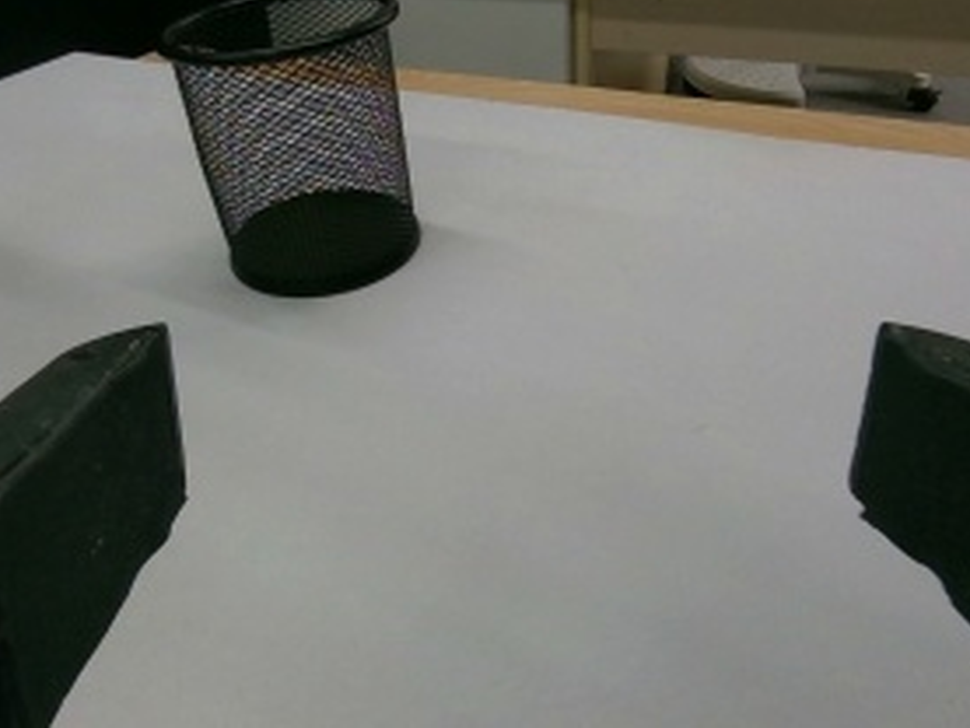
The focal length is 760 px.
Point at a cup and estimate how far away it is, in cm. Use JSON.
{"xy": [278, 54], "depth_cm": 24.6}
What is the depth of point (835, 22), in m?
1.28
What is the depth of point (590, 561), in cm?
19.0
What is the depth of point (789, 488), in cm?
20.3
